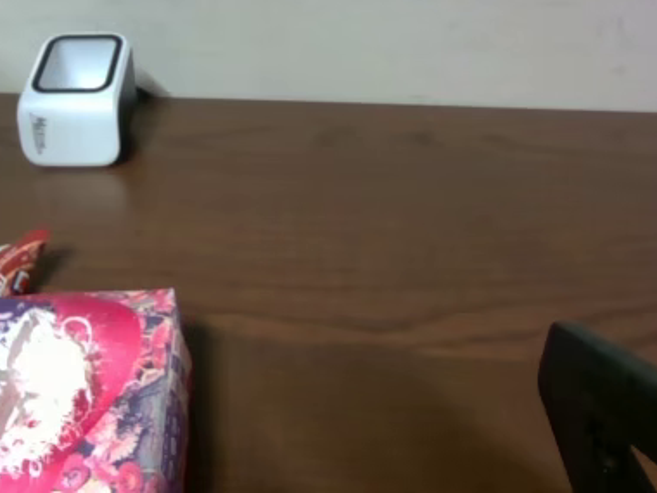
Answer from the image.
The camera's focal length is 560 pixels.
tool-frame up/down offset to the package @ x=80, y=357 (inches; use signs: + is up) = -3.8
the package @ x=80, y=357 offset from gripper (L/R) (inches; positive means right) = -2.8
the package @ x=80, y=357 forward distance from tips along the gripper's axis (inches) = 4.5
